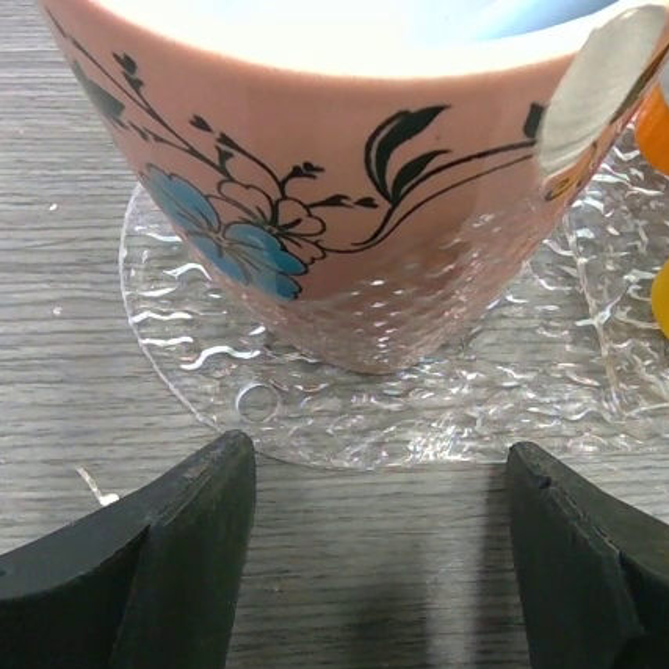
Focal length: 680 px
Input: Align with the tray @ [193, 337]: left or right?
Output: left
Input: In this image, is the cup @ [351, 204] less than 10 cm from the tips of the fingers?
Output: yes
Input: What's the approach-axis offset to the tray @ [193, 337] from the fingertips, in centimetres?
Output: around 2.9 cm
